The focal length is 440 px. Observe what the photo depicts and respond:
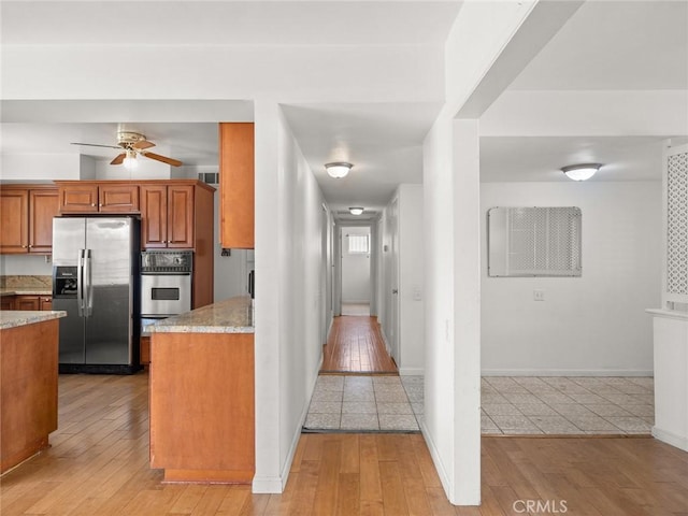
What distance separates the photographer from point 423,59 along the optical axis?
99.5 inches

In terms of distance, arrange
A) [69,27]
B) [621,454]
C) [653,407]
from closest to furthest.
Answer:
1. [69,27]
2. [621,454]
3. [653,407]

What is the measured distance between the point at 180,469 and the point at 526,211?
14.1 feet

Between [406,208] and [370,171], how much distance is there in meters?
1.01

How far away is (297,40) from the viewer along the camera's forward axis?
96.8 inches

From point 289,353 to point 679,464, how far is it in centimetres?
267

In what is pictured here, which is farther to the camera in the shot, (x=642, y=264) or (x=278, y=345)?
(x=642, y=264)

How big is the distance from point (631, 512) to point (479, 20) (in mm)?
2582

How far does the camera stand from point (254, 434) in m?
2.62

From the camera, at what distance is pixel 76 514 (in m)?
2.27

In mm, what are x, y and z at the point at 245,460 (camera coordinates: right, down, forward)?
(-590, 1216, 2615)

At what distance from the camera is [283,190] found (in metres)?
2.68

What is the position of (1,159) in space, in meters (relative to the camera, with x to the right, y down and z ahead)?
(-4.25, -1.22, 5.41)

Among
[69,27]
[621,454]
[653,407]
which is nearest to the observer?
[69,27]

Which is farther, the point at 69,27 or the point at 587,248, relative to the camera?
the point at 587,248

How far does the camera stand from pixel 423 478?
266 centimetres

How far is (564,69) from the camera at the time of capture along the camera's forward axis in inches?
105

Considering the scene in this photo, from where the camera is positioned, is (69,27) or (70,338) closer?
(69,27)

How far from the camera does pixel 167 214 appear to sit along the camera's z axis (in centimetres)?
514

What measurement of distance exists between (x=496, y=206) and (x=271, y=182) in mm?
3344

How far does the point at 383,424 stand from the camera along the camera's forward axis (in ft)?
11.6

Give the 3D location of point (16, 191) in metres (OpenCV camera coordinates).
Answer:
(-4.09, -0.83, 5.44)

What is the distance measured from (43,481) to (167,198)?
10.7 ft
